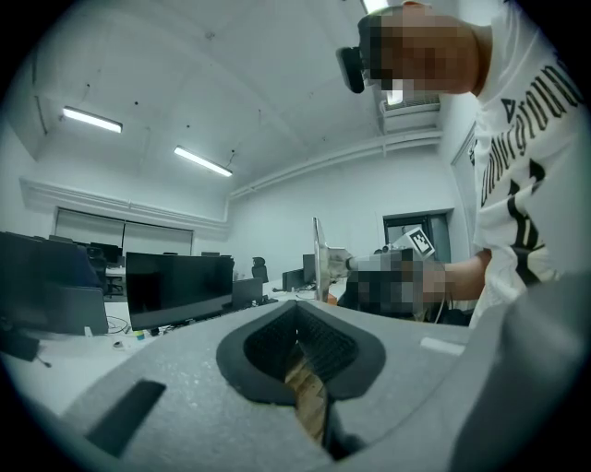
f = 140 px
Depth check: is the surface at (399, 247) in front of the surface at (392, 197) from the camera's point of view?
(A) No
(B) Yes
B

Work out how much farther the surface at (178, 247) lies from the camera than the surface at (242, 132) does.
(A) 1.90 meters
(B) 3.90 meters
(C) 0.93 meters
(D) 8.01 meters
C

How far off is the surface at (179, 221) from whoever took this picture?
(A) 2.99 meters
(B) 11.82 meters
(C) 5.95 meters
A

So how far is the surface at (337, 141) from the surface at (242, 132)?
(A) 1.89 meters
(B) 1.04 meters
(C) 0.57 meters
(D) 3.45 meters
A

Who's farther from the camera here, the surface at (337, 141) or the surface at (263, 154)?
(A) the surface at (263, 154)
(B) the surface at (337, 141)
A

What's the as-the-crow-flies distance from the surface at (399, 247) to the surface at (179, 221)?
(A) 0.93 meters
(B) 0.44 meters
(C) 4.23 meters
(D) 1.98 meters
C

